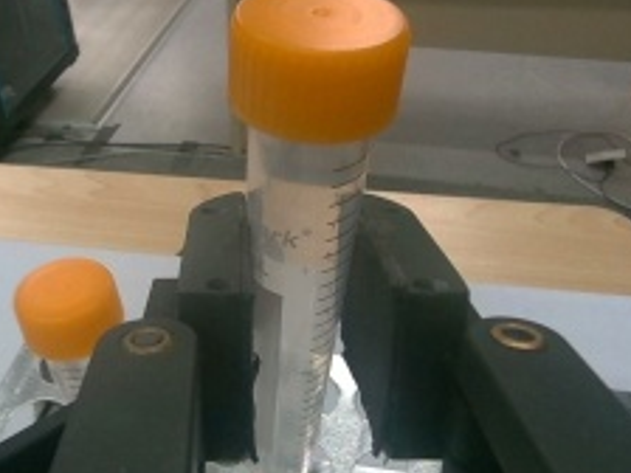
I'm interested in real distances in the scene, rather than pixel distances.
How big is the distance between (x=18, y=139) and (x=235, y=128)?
0.620 metres

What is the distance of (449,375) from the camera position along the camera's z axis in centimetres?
8.0

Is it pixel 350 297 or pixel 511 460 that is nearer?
pixel 511 460

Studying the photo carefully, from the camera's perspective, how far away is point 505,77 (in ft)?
6.944

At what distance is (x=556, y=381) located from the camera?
0.066 metres

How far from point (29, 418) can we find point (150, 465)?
220 mm

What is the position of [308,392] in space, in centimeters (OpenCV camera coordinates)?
(-0.1, 2.6, 10.1)

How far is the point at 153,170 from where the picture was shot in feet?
5.202

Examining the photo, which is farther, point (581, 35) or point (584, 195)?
point (584, 195)

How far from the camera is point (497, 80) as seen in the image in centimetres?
209.0

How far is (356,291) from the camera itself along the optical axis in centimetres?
8.9

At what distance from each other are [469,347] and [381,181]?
154.3cm

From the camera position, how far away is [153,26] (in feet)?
7.714

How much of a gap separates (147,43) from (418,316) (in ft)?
7.717

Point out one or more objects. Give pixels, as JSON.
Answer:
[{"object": "clear plastic tube", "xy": [302, 339]}]

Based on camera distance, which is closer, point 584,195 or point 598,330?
point 598,330

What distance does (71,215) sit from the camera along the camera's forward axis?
1.233 ft

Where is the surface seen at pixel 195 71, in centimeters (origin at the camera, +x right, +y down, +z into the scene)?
(-40.9, -55.7, 206.1)
